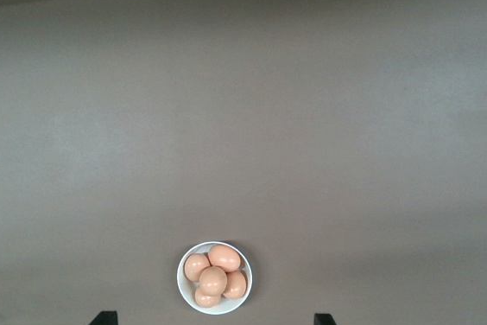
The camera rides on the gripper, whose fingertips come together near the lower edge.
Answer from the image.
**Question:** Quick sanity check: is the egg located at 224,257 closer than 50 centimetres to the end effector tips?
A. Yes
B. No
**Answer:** A

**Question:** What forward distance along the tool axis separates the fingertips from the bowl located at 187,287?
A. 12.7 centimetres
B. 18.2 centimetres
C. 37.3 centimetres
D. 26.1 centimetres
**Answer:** C

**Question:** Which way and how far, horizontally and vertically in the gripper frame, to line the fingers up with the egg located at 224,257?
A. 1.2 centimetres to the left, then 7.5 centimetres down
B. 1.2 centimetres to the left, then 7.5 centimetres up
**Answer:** A

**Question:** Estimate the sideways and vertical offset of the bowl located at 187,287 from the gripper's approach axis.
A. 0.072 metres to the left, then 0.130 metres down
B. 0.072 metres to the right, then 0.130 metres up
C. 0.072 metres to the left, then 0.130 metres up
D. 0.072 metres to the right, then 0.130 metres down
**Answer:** A

